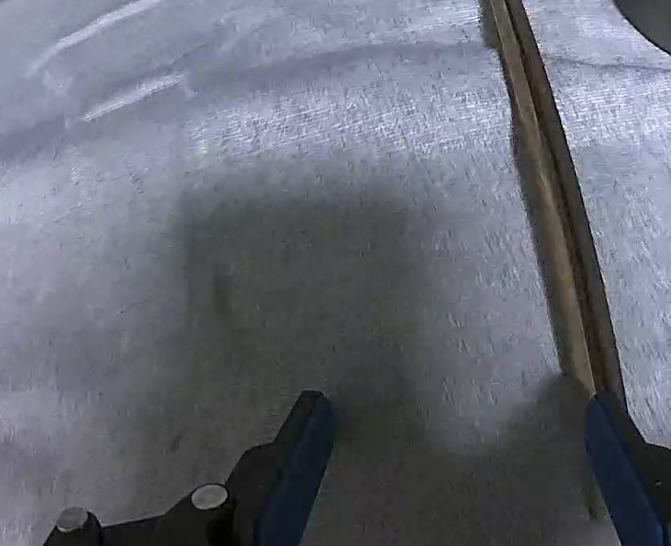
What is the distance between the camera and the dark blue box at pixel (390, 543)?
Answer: I can't spot any dark blue box.
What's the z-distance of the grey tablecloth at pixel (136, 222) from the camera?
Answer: I'd say 152 millimeters.
